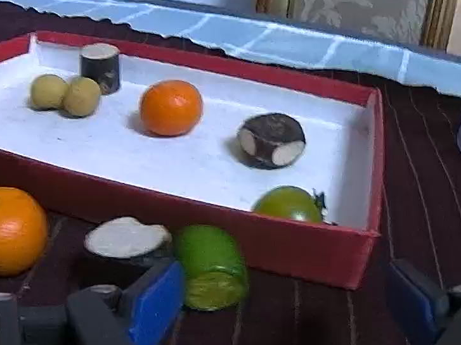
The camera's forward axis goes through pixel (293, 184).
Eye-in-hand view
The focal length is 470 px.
Prompt: Please state where the dark cylindrical chunk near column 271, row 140 is relative to the camera as three numbers (x, y, z) in inches, using axes x right, y down, z forward.
Response: (-0.3, -0.2, 11.0)

